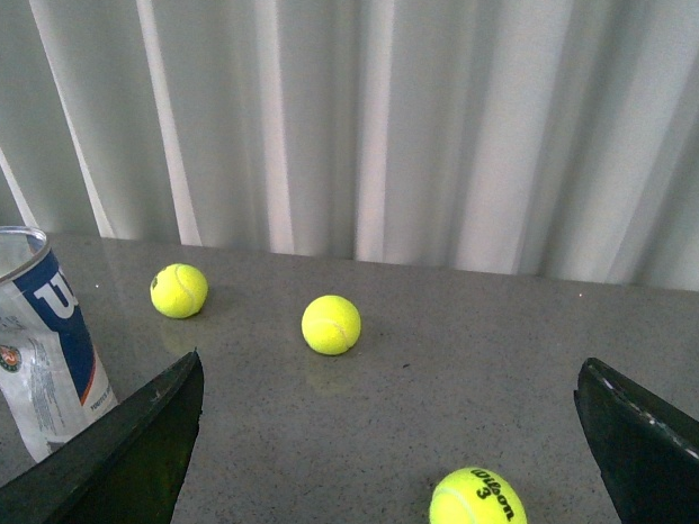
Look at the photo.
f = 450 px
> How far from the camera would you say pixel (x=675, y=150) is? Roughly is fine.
Roughly 57 centimetres
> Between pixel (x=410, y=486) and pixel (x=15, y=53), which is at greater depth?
Pixel (x=15, y=53)
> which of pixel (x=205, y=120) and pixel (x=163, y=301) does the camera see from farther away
Pixel (x=205, y=120)
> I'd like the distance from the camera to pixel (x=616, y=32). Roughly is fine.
Roughly 52 centimetres
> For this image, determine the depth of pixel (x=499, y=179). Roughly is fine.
Roughly 61 centimetres
